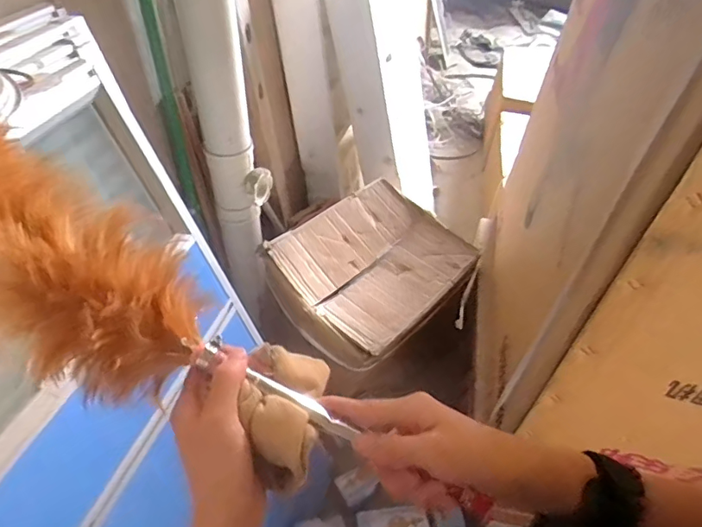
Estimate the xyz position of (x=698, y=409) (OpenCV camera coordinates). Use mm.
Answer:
(473, 198, 661)

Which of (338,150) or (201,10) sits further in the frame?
(338,150)

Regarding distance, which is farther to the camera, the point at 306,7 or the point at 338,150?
the point at 338,150

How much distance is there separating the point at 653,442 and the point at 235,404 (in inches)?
27.30

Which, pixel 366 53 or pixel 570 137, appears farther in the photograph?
pixel 366 53

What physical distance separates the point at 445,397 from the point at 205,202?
913 millimetres

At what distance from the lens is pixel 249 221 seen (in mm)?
1331

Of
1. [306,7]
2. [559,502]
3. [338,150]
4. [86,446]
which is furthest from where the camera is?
[338,150]

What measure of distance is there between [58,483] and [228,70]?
825 mm

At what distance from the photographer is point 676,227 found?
1.669ft

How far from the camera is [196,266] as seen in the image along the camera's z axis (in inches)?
34.43

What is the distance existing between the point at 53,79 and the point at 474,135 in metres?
2.369

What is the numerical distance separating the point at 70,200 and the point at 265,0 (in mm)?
1165

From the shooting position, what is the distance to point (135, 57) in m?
1.041

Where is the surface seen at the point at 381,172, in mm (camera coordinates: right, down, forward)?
(103, -307, 1684)

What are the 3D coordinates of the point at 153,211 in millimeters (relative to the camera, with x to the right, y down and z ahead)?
(-307, -81, 793)

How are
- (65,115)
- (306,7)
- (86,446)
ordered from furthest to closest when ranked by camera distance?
(306,7)
(86,446)
(65,115)

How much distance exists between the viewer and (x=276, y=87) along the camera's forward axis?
4.949 feet

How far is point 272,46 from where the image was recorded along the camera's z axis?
4.675 ft

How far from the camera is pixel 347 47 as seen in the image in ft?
4.661

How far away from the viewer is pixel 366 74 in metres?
1.461

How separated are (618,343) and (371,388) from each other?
42.53 inches

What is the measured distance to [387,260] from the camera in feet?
4.835
